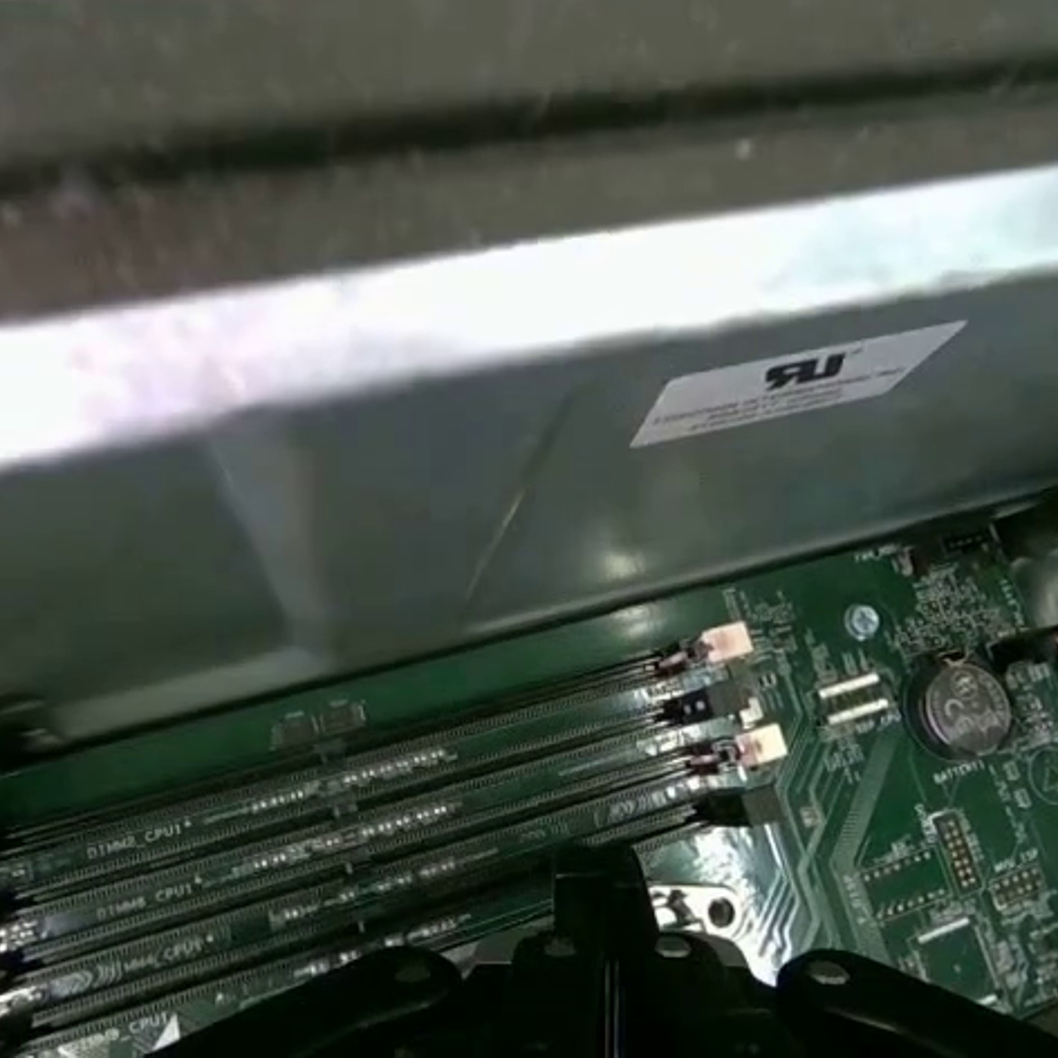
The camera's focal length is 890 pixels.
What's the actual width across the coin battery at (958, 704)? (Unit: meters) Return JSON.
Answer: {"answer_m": 0.022}
